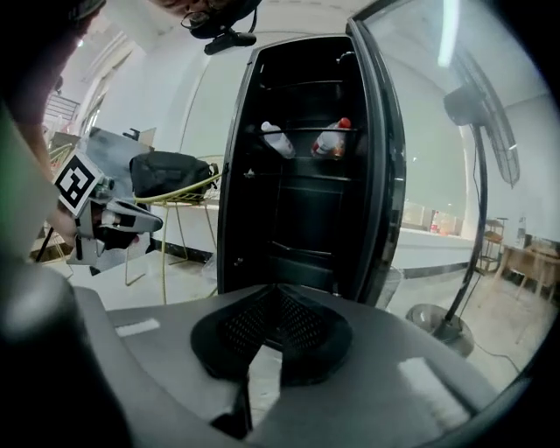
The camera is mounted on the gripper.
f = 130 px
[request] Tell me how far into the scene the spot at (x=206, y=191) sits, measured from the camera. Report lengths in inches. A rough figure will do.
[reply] Roughly 22 inches
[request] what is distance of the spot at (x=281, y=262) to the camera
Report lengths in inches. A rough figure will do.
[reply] Roughly 20 inches
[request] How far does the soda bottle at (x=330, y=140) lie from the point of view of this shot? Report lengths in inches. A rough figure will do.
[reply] Roughly 15 inches
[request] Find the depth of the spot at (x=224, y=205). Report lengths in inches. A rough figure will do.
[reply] Roughly 13 inches
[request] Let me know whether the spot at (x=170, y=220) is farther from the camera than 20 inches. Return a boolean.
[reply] True
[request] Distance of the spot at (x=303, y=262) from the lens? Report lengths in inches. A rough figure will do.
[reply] Roughly 20 inches
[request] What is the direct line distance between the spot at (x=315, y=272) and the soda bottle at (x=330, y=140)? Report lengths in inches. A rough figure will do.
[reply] Roughly 18 inches
